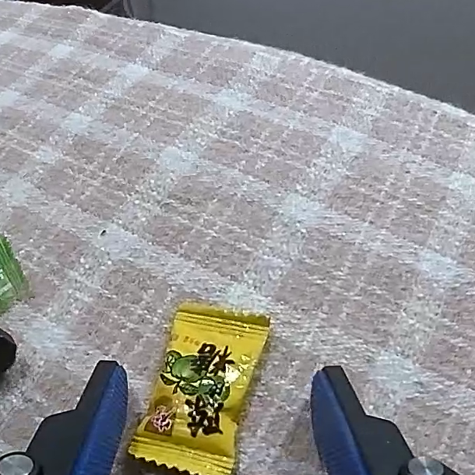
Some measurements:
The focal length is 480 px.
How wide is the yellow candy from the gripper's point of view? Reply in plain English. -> Looks like 23 mm.
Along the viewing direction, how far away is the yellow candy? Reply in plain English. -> Around 112 mm.
